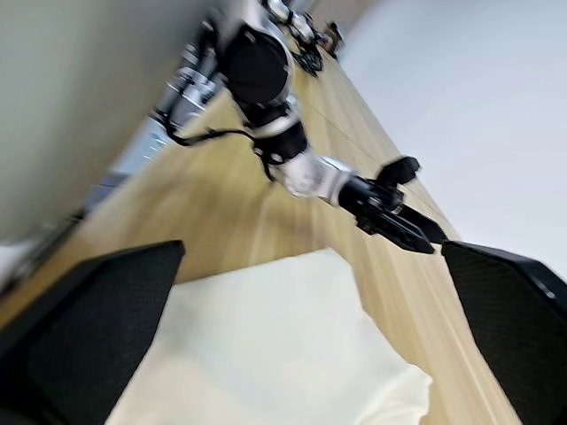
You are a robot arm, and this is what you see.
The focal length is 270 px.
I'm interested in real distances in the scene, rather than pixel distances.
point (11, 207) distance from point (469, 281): 9 inches
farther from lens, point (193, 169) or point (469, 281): point (193, 169)
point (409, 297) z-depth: 20 inches
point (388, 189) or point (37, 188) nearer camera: point (37, 188)
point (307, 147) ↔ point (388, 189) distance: 5 inches
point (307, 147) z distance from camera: 14 inches
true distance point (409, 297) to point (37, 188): 21 inches
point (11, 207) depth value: 6 inches
